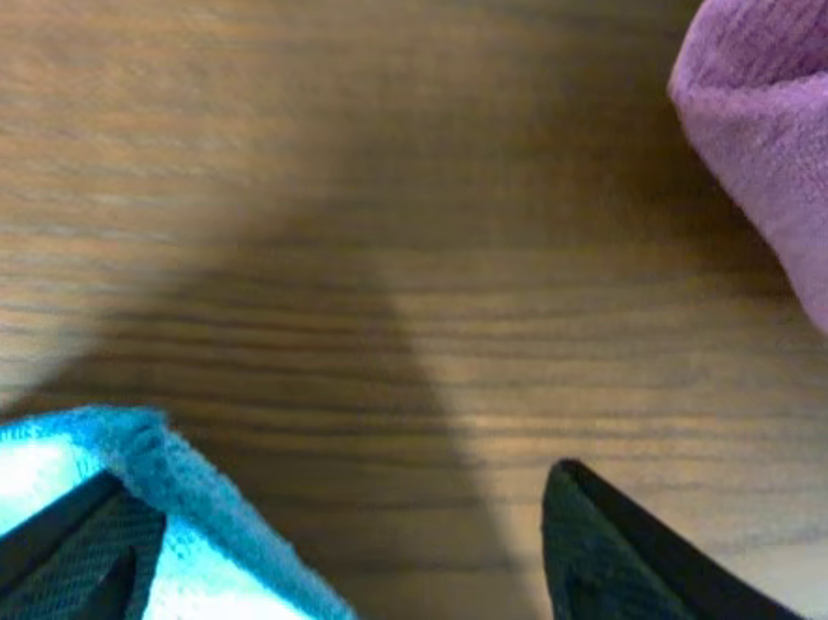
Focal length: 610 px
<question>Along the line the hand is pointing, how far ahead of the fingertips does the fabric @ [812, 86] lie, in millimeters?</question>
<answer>36</answer>
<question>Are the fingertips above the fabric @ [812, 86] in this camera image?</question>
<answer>no</answer>
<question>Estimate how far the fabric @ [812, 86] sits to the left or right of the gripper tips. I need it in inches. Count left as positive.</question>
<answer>-3.1</answer>
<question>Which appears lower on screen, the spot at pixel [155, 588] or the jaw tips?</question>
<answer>the spot at pixel [155, 588]</answer>
